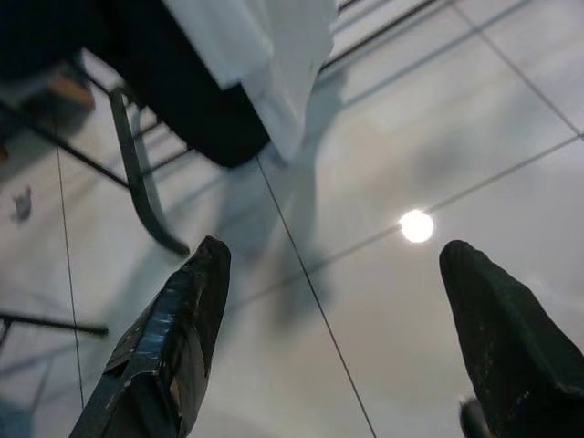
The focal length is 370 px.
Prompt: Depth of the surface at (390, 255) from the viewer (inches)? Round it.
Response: approx. 26 in

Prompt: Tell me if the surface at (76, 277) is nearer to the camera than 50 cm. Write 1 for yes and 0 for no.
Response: 0

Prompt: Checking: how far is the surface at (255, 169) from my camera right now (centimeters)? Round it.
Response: approx. 84 cm

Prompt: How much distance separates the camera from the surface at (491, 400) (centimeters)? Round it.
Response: approx. 8 cm

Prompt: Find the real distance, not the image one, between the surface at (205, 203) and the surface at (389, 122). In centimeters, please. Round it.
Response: approx. 44 cm

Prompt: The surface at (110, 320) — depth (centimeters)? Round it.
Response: approx. 82 cm

